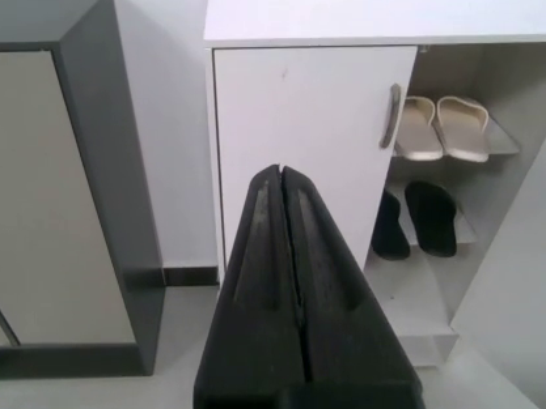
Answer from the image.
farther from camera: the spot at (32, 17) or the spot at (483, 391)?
the spot at (483, 391)
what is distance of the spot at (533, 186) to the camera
approx. 647 millimetres
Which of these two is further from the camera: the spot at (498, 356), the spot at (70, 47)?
the spot at (498, 356)
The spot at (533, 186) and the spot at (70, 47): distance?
approx. 648 millimetres
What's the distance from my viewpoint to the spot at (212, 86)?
approx. 498 millimetres
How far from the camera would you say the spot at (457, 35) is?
approx. 499 millimetres
